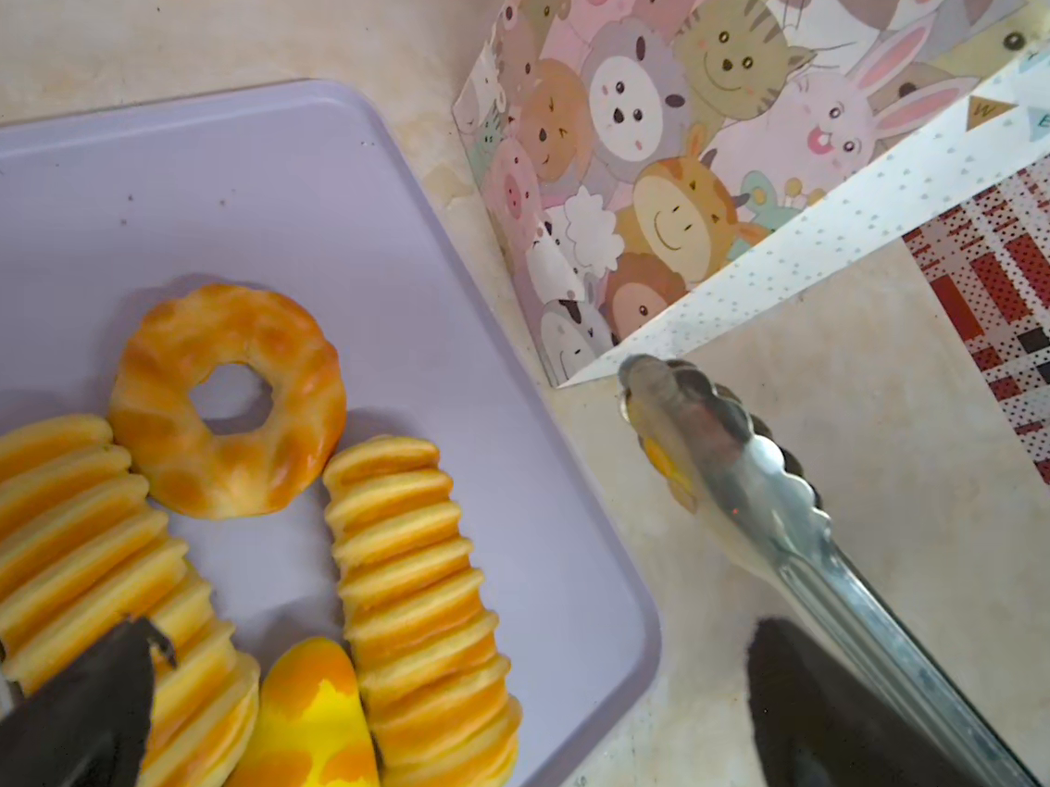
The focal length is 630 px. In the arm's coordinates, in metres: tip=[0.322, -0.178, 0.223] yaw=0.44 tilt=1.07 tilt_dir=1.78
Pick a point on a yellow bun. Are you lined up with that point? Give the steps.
Yellow bun: pixel (302, 764)
Spot straight below the gripper: (261, 698)
Gap right in the image ≈ 0.016 m
Gap up in the image ≈ -0.020 m
Image right, in the arm's axes = (cos(yaw), sin(yaw)) = (cos(0.44), sin(0.44)) = (0.905, 0.426)
Image up, in the arm's axes = (-sin(yaw), cos(yaw)) = (-0.426, 0.905)
Move = gap right · image right + gap up · image up = 0.016 · (0.905, 0.426) + (-0.020) · (-0.426, 0.905) = (0.023, -0.011) m
Target = tip + move = (0.322, -0.178) + (0.023, -0.011) = (0.345, -0.189) m
Length of the move = √(0.023² + (-0.011)²) = 0.025 m
Lined up (within 0.02 m)? 0.025 ≥ 0.02, so no
